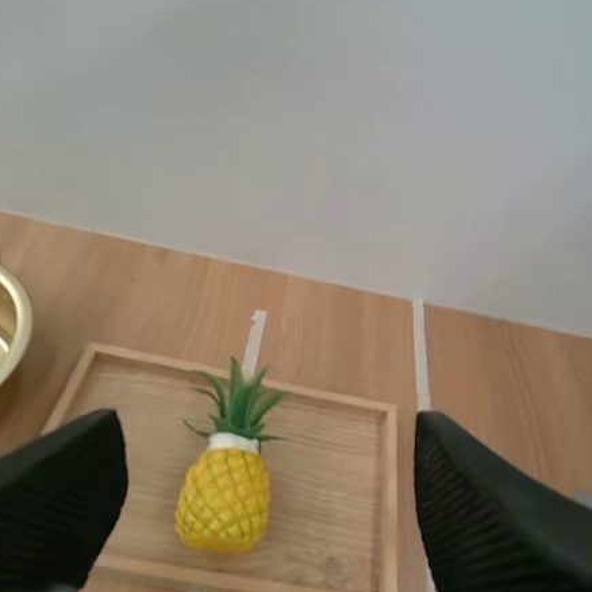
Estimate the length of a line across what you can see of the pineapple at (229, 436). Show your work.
Actual size ≈ 12.4 cm
Edge pixels: (217, 550), (238, 364)
Size in the image = √((238 − 217)² + (550 − 364)²) = 187 px
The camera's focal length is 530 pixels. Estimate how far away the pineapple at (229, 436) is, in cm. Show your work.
Distance = focal length × actual size ÷ size in the image = 530 × 12.4 ÷ 187 = 35.1 cm
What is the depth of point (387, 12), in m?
0.36
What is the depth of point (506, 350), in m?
0.55
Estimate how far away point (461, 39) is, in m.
0.37
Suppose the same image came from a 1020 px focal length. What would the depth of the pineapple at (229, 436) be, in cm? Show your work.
Distance = focal length × actual size ÷ size in the image = 1020 × 12.4 ÷ 187 = 67.6 cm
